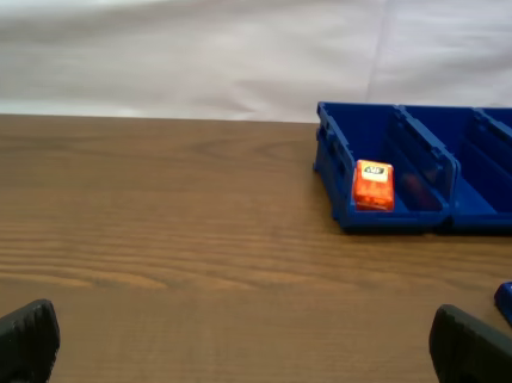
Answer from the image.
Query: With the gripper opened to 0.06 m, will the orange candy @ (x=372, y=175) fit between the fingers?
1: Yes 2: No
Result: 1: Yes
